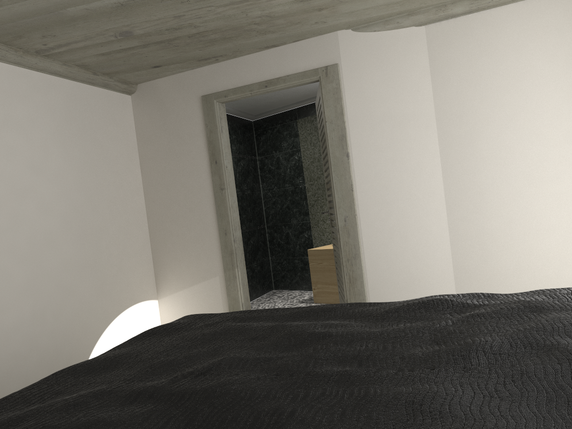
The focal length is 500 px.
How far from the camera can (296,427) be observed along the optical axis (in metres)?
1.25

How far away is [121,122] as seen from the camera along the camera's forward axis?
5377 millimetres

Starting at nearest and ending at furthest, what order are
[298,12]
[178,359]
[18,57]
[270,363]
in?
[270,363] < [178,359] < [298,12] < [18,57]

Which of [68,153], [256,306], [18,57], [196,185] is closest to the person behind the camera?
[18,57]

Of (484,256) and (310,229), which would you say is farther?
(310,229)

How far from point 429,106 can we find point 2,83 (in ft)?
10.9

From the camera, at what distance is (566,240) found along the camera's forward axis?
3.59 m

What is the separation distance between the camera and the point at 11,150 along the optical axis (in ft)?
13.7

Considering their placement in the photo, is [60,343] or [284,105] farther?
[284,105]

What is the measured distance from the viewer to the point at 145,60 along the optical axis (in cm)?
472

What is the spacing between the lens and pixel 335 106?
4.34 metres

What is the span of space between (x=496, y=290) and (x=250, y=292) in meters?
4.39

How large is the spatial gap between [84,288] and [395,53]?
3365 mm

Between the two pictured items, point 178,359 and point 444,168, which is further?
point 444,168

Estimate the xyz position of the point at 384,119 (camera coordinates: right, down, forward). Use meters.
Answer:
(0.84, -0.80, 4.19)

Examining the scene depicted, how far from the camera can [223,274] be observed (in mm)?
5121

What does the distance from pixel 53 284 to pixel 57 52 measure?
1.88 meters

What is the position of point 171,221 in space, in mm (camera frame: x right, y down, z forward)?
(-1165, 74, 5415)

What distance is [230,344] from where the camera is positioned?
86.3 inches

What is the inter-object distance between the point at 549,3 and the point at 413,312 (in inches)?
109

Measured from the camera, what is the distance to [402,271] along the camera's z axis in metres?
4.22

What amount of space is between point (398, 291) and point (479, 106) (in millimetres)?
1685

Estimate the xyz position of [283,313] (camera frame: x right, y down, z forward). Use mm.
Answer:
(-13, 523, 2700)
